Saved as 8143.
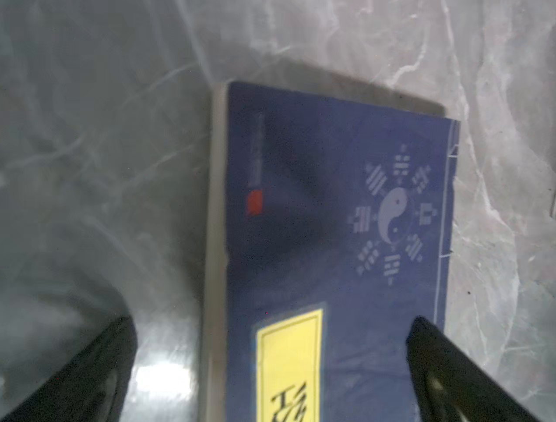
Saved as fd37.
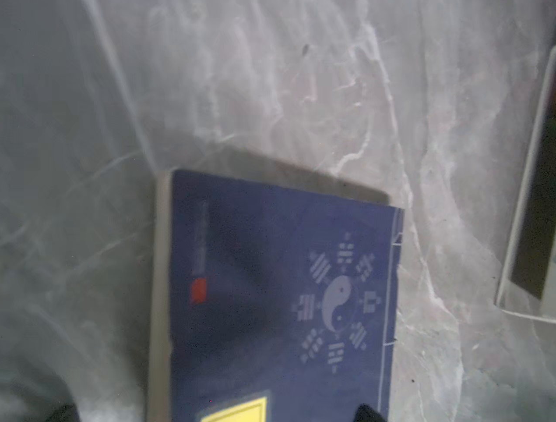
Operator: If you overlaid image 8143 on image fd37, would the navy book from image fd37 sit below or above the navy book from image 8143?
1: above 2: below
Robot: 2: below
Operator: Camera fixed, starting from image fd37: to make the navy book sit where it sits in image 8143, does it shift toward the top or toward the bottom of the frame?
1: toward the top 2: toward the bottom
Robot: 1: toward the top
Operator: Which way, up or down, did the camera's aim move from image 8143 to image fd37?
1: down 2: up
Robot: 2: up
